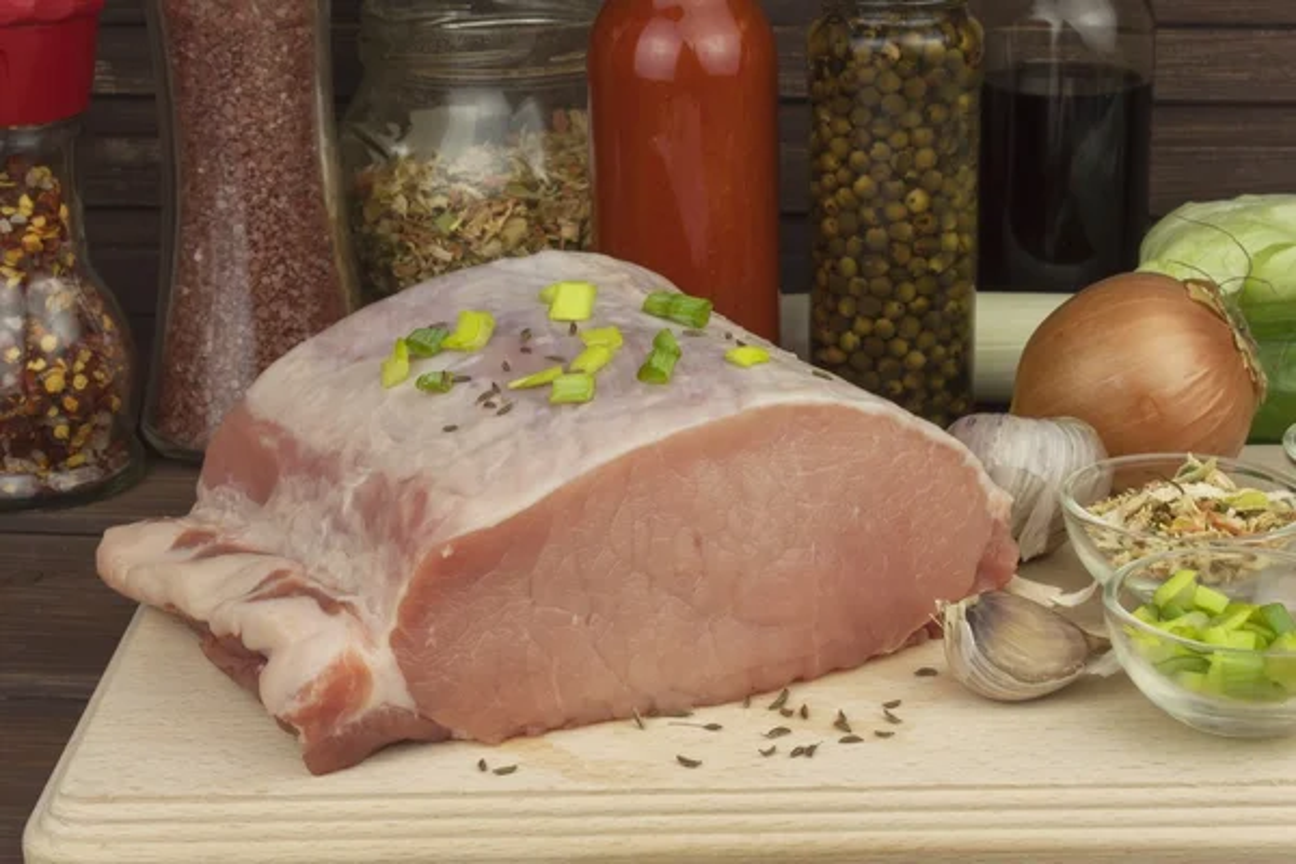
<question>how wide would u say the brown onion at (1145, 368) is
Round it.</question>
<answer>~7 centimeters</answer>
<question>Where along the depth axis is the garlic clove, counting from the camera? Round it.</question>
<answer>~88 centimeters</answer>
<question>Before I pick it up, is the garlic clove wider than 6 centimeters?</question>
<answer>No</answer>
<question>real length of the garlic clove? Round it.</question>
<answer>~4 centimeters</answer>
<question>dist the garlic clove at (1014, 646) to the brown onion at (1145, 368)? Round it.</question>
<answer>~13 centimeters</answer>
